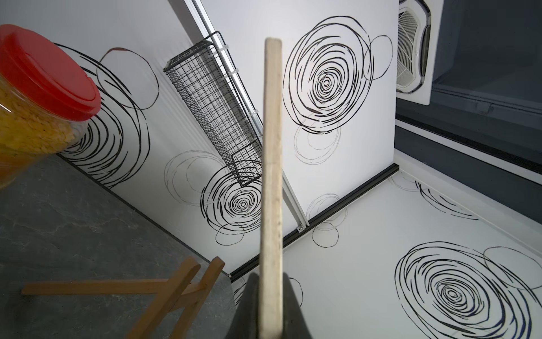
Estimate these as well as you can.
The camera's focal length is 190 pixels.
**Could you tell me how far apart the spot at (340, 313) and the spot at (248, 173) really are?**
About 56.0 cm

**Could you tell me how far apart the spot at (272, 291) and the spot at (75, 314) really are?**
About 41.6 cm

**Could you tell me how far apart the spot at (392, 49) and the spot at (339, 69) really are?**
About 20.9 cm

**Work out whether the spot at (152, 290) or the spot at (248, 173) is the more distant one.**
The spot at (248, 173)

